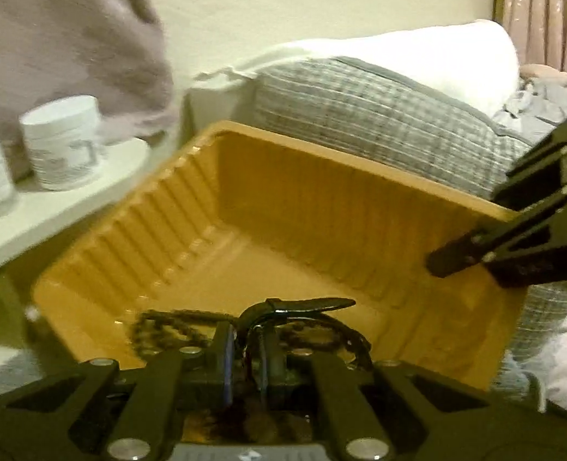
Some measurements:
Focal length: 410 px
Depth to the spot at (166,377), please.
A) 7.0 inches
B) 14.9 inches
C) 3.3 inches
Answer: C) 3.3 inches
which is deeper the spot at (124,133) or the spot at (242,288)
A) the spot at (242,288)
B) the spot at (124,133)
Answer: B) the spot at (124,133)
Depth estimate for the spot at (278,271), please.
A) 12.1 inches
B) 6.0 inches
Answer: A) 12.1 inches
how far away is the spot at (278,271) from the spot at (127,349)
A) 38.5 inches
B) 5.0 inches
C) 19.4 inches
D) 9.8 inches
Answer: B) 5.0 inches
